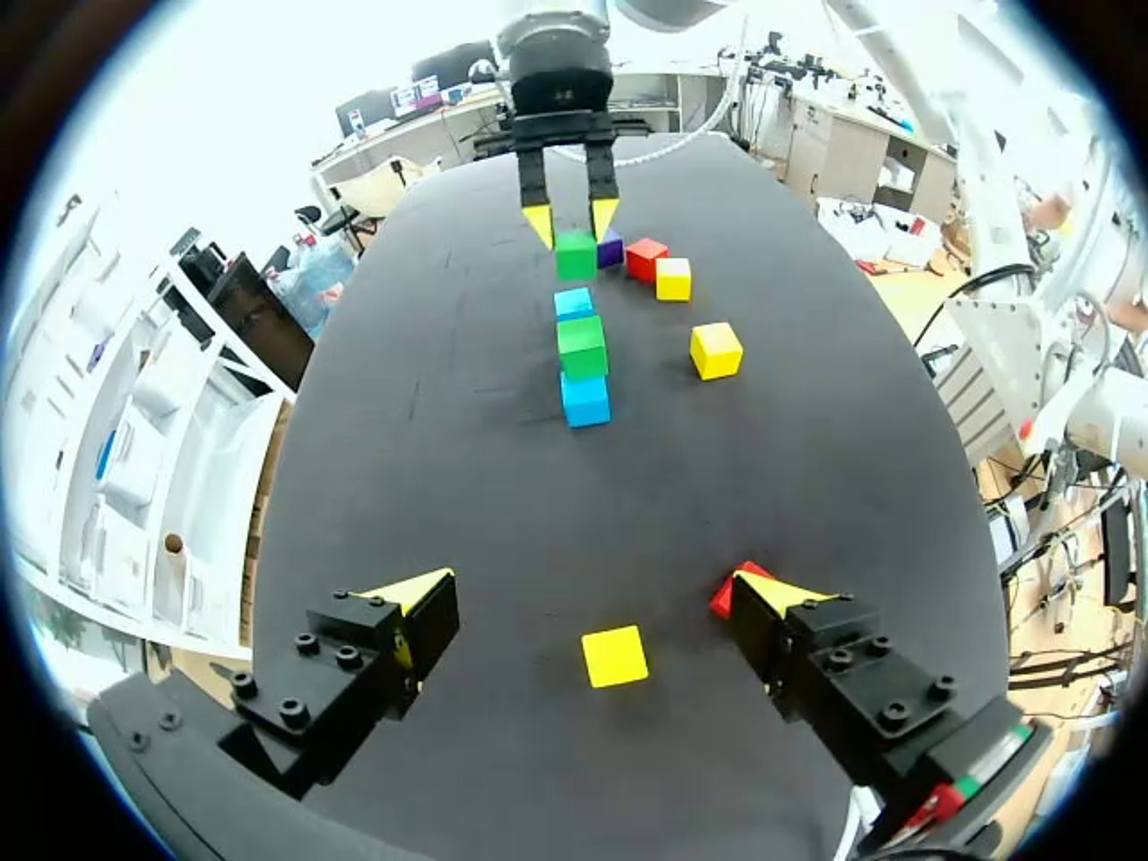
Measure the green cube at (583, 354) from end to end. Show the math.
Real size ≈ 3.9 cm
Edges: (577, 320), (587, 377)
Apparent size = √((587 − 577)² + (377 − 320)²) = 58 px
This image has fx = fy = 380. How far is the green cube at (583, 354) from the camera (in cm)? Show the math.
Depth = focal length × real size ÷ apparent size = 380 × 3.9 ÷ 58 = 25.6 cm
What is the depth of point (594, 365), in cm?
24.7
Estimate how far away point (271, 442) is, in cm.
129.5
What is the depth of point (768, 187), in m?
0.44
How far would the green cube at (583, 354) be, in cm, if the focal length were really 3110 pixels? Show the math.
Depth = focal length × real size ÷ apparent size = 3110 × 3.9 ÷ 58 = 209.1 cm
